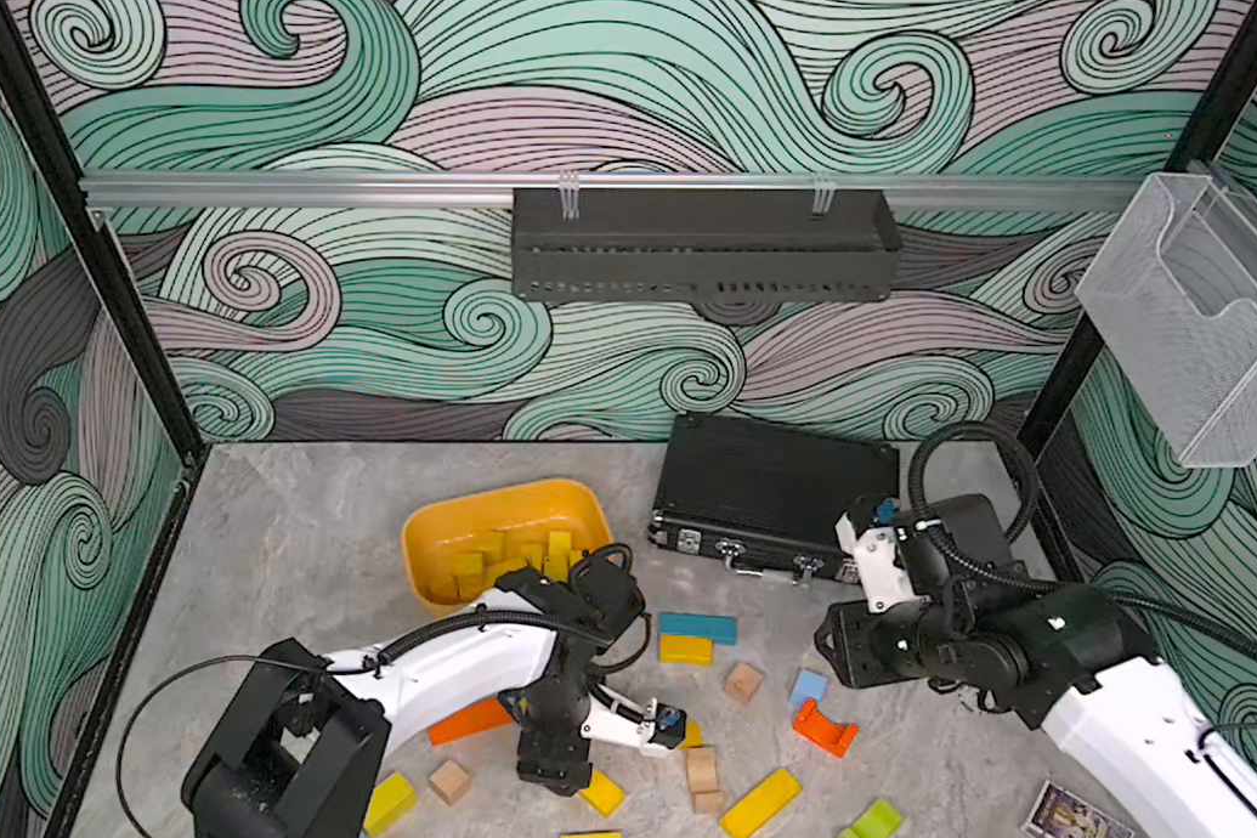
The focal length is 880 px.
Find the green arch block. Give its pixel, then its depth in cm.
(879, 825), 86.8 cm
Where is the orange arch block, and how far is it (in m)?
(810, 722), 0.953 m
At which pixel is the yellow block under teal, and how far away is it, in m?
(674, 651), 1.017 m
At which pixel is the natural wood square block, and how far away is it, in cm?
(743, 681), 97.3 cm
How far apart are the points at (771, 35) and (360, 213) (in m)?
0.483
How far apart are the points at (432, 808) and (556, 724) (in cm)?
21.2
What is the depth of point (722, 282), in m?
0.936
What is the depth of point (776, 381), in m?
1.209
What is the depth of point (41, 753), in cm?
94.1
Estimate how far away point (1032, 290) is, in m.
1.093
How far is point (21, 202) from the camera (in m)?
0.908
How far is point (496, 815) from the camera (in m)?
0.899
